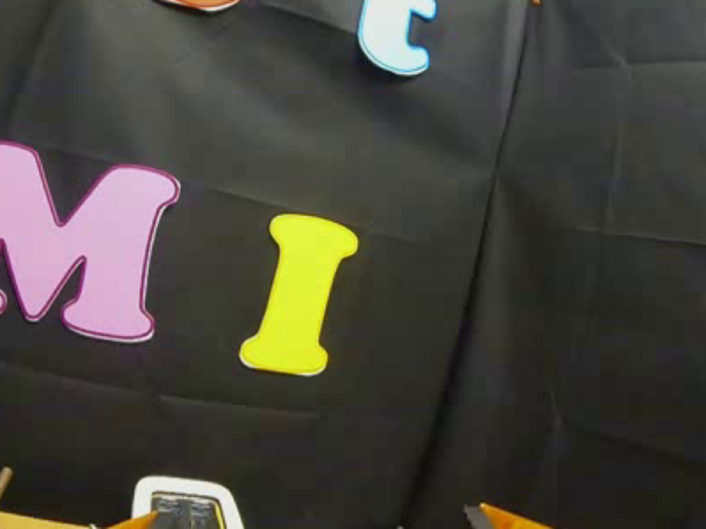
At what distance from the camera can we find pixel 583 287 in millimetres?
1002

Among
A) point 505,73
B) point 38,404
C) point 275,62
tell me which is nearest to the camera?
point 38,404

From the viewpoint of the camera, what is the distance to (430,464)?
1.135 metres

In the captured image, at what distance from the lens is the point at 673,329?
0.838 m

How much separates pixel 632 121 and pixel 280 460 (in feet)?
3.337

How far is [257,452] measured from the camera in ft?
3.269

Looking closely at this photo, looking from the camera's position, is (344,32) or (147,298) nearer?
(147,298)

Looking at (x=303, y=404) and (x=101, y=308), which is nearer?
(x=101, y=308)

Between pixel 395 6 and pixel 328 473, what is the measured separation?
44.05 inches

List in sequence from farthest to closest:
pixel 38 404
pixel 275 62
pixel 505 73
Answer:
1. pixel 505 73
2. pixel 275 62
3. pixel 38 404

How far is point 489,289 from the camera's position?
117.9 centimetres

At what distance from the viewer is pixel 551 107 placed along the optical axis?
3.885 ft

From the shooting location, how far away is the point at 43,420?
83.1 cm

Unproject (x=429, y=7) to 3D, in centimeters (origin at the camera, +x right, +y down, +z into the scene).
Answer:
(17.9, -65.6, 116.6)

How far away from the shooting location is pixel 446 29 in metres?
1.195

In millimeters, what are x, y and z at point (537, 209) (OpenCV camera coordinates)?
(383, -128, 1139)

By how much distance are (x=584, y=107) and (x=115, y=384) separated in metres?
1.109

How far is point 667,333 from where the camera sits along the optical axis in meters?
0.843

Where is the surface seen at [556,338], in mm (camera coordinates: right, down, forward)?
(382, 157, 1014)

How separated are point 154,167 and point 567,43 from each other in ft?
3.210

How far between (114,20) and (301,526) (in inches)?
45.79

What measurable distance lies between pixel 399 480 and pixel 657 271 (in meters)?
0.707

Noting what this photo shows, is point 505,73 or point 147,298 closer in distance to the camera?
point 147,298
